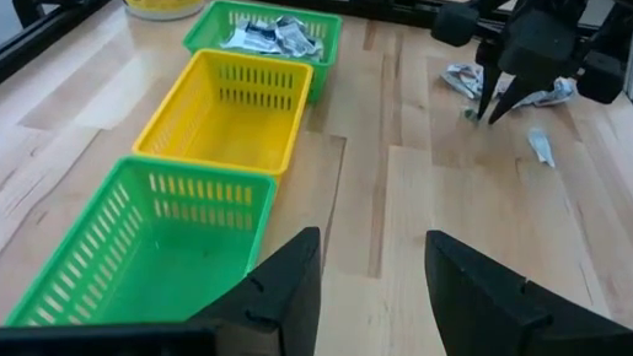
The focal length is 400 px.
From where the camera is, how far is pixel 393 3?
59.6 cm

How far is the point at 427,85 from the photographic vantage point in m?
0.482

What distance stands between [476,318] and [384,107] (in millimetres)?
390

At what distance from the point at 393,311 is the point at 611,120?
15.43 inches

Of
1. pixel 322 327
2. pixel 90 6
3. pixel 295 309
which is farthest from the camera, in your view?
pixel 90 6

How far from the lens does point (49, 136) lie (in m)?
0.378

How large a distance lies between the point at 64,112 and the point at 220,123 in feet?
0.496

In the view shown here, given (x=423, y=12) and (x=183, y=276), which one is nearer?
(x=183, y=276)

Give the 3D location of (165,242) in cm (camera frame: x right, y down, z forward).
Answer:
(-11.4, 4.9, 30.7)

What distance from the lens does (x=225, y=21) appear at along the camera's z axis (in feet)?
1.562

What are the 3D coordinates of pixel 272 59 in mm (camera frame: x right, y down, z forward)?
(-42, -115, 388)

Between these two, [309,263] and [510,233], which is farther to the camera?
[510,233]

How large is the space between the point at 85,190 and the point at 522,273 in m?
0.363

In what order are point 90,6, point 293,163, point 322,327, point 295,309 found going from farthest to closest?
point 90,6, point 293,163, point 322,327, point 295,309

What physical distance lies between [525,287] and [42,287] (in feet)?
0.802

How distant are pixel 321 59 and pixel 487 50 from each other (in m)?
0.172

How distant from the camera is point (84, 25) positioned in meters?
0.517

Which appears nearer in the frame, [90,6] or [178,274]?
[178,274]

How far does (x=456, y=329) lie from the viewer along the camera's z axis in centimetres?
8.3

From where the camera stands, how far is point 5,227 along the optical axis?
12.17 inches

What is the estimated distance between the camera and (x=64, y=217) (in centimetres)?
31.9

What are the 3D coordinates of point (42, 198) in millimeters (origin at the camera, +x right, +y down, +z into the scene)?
(-219, 16, 330)

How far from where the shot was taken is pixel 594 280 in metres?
0.307
